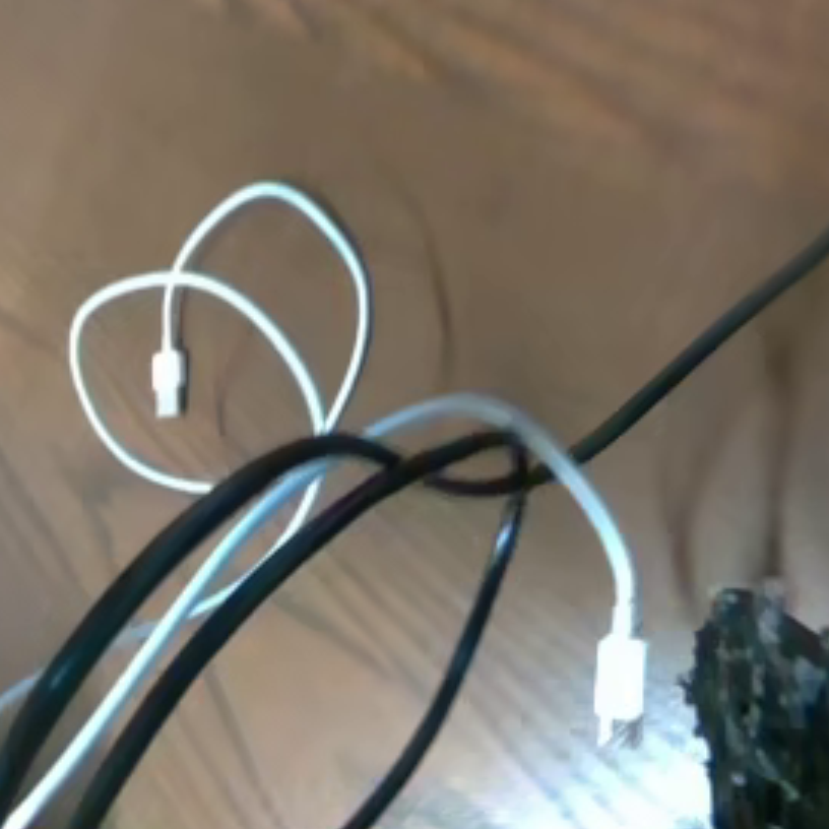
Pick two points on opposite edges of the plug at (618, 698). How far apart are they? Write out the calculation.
True size ≈ 2.8 cm
Edge pixels: (616, 743), (623, 636)
Apparent size = √((623 - 616)² + (743 - 636)²) = 107 px
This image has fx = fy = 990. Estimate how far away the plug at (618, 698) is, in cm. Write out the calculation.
Depth = focal length × true size / apparent size = 990 × 2.8 / 107 = 25.9 cm
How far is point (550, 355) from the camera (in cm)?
29.8
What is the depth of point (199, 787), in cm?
37.0
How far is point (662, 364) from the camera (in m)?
0.273
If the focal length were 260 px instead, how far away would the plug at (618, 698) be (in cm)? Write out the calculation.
Depth = focal length × true size / apparent size = 260 × 2.8 / 107 = 6.8 cm
